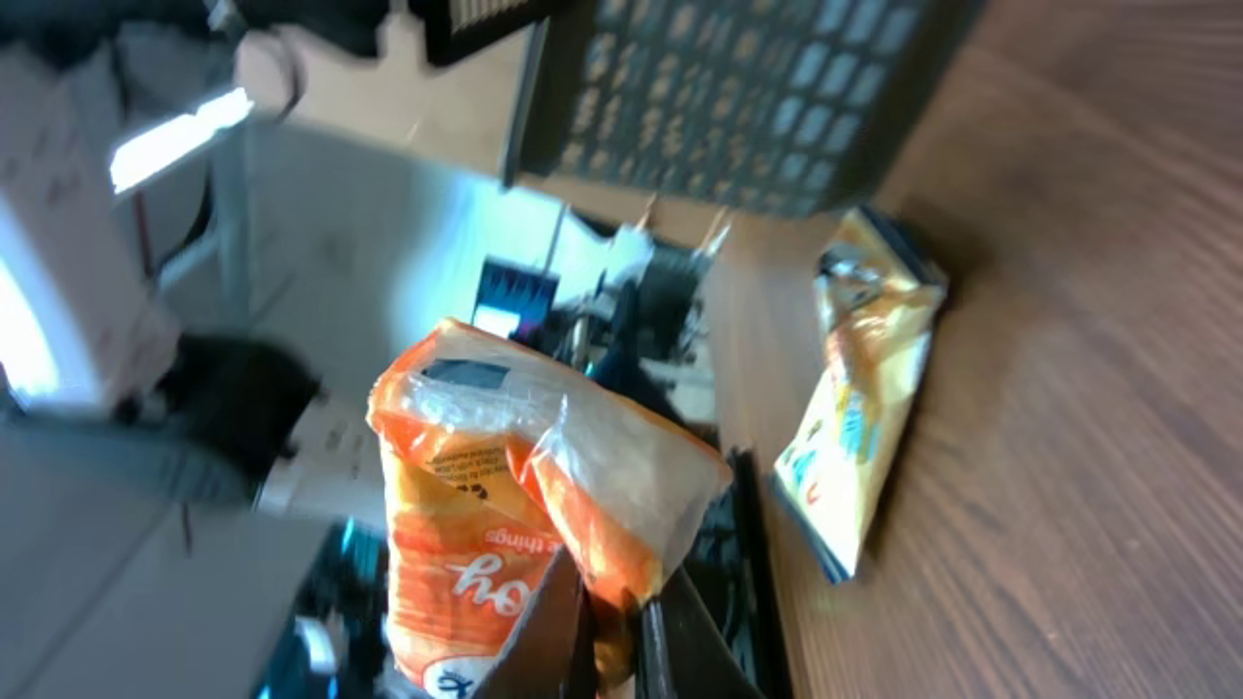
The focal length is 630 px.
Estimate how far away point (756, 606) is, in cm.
45.7
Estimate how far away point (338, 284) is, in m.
3.673
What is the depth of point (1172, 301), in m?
0.235
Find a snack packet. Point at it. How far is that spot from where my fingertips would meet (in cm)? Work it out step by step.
Where the fingertips would meet: pixel (614, 578), depth ≈ 9.5 cm
Snack packet: pixel (878, 282), depth ≈ 35.7 cm
Forward = object depth - fingertip depth = 35.7 - 9.5 = 26.2 cm
Right of the fingertips ≈ 15.0 cm
Down from the fingertips ≈ -7.1 cm
Straight-line distance = √(forward² + right² + down²) = √(26.2² + 15.0² + (-7.1)²) = 31.0 cm
